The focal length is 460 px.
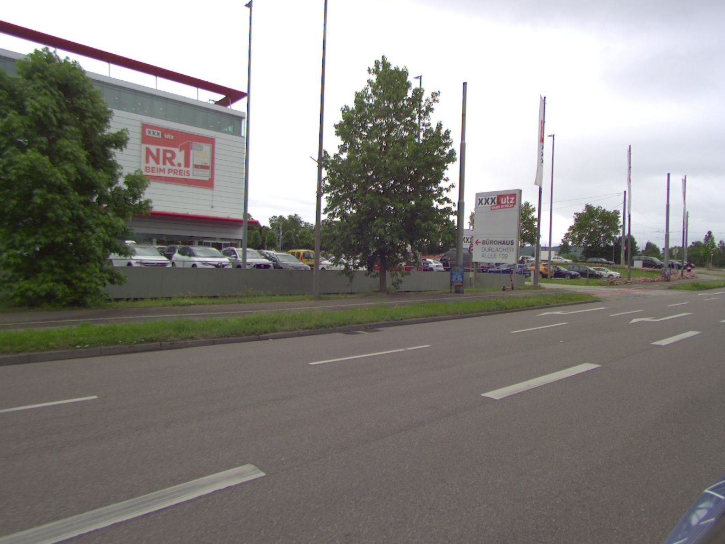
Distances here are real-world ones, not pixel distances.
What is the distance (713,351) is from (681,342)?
1.11m

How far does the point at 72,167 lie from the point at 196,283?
992 centimetres

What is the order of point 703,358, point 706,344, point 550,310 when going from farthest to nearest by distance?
point 550,310
point 706,344
point 703,358

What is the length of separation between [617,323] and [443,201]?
1134 cm

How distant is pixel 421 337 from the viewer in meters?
10.2

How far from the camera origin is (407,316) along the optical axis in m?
13.0

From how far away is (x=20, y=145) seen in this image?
36.6ft

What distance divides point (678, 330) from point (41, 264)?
15829 mm

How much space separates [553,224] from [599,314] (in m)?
30.9

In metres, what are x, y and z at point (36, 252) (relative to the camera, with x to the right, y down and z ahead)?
(-8.34, -0.49, 11.48)

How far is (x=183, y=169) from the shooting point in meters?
71.4

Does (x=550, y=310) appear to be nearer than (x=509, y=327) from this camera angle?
No

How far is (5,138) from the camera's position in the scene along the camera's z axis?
10.5 metres

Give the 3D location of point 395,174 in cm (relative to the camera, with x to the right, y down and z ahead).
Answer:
(134, -385, 1872)

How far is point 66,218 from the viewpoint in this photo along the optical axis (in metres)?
11.5

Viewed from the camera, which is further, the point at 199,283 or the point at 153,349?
the point at 199,283

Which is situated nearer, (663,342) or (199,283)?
(663,342)

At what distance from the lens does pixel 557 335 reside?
1041cm

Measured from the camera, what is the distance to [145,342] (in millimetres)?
8348

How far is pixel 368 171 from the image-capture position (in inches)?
734

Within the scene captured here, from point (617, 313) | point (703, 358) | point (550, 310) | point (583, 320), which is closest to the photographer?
point (703, 358)

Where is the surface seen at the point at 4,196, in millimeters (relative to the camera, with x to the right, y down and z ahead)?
(-8485, -1734, 10607)

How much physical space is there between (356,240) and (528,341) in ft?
33.3
